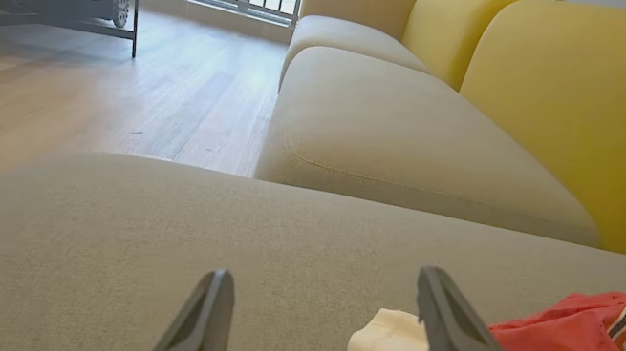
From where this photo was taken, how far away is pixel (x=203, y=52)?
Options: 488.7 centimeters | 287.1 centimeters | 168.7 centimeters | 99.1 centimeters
287.1 centimeters
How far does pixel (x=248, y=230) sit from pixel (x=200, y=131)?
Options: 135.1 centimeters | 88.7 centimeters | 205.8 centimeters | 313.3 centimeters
135.1 centimeters
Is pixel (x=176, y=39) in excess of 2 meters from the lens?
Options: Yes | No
Yes
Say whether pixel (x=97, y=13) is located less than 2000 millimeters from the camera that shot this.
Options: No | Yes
No
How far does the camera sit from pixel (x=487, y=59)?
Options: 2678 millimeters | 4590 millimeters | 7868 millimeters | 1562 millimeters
1562 millimeters
